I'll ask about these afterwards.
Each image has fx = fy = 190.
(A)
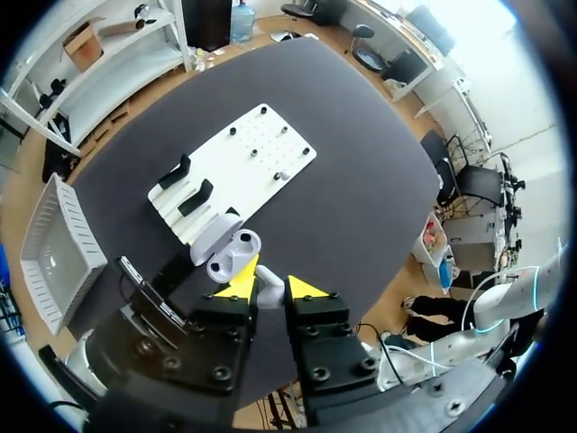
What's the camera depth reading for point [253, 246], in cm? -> 14.6 cm
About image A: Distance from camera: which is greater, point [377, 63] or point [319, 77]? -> point [377, 63]
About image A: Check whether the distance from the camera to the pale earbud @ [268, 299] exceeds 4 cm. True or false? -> true
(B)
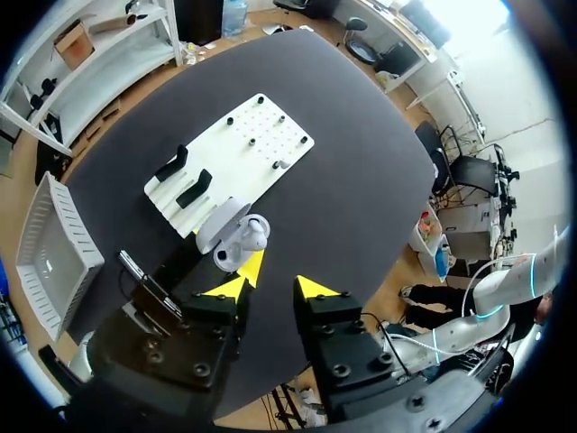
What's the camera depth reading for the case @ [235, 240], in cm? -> 13.6 cm
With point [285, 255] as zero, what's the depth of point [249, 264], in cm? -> -18.3 cm
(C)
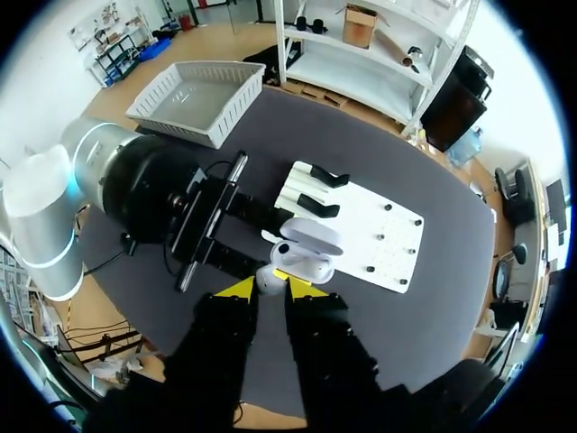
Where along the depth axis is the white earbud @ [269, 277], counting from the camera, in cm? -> 10.6 cm
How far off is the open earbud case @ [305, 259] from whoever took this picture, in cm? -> 13.4 cm
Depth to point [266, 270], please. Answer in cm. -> 11.1 cm
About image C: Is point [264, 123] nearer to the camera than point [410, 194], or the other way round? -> point [410, 194]
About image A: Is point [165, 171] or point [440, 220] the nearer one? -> point [165, 171]
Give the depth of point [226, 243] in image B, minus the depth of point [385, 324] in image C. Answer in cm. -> -13.1 cm
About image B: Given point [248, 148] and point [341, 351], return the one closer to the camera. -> point [341, 351]
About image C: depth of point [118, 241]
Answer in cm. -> 32.5 cm
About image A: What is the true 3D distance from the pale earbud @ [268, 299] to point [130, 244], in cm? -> 32.2 cm
